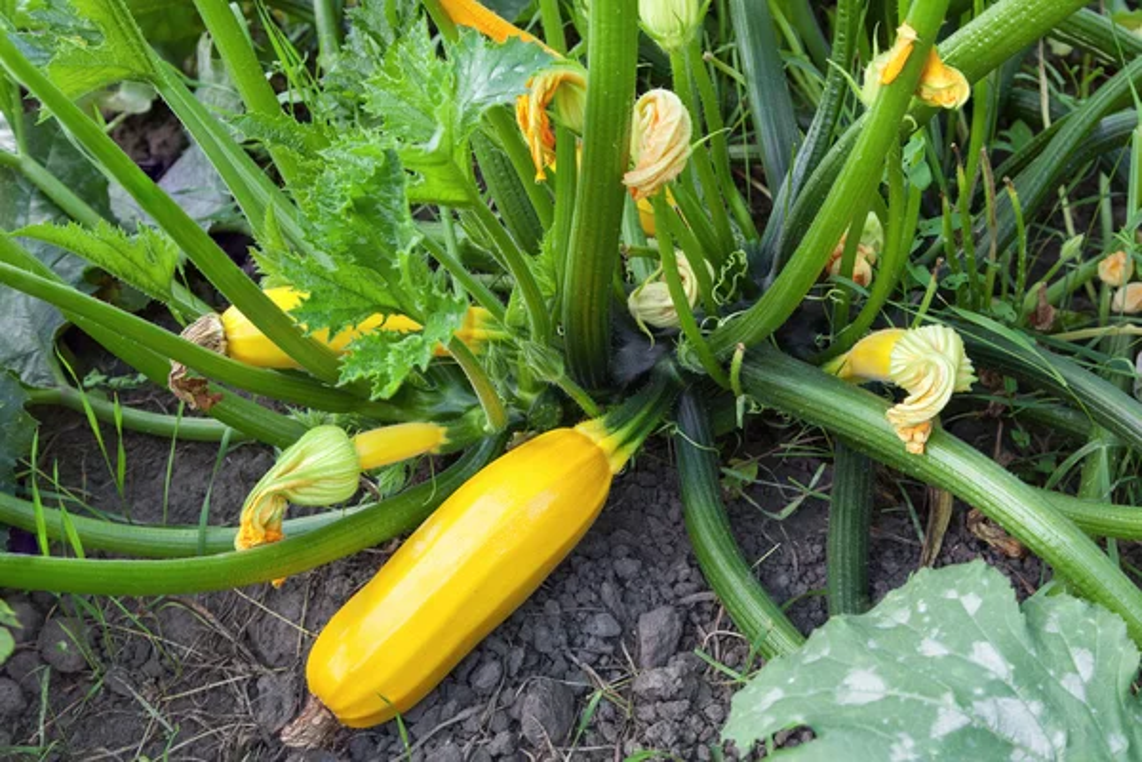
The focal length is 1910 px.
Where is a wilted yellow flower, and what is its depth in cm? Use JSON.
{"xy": [910, 372], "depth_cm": 98.7}
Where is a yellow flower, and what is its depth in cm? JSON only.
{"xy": [326, 473], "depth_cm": 98.5}
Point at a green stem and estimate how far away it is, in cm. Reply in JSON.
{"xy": [722, 541], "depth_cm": 106.6}
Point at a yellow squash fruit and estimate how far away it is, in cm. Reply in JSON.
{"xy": [459, 574], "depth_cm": 102.4}
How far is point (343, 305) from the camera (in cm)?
90.7
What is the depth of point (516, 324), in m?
1.036
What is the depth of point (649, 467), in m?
1.161
